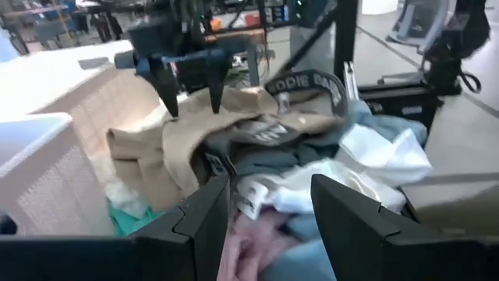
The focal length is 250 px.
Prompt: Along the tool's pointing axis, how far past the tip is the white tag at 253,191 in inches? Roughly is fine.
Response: 5 in

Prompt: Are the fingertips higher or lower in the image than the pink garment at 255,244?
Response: higher

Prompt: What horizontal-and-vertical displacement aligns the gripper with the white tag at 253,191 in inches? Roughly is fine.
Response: 0 in left and 3 in down

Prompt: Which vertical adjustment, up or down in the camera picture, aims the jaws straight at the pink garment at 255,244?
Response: down

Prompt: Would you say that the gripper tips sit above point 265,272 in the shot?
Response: yes

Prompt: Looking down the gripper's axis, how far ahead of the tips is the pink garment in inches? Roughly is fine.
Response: 4 in

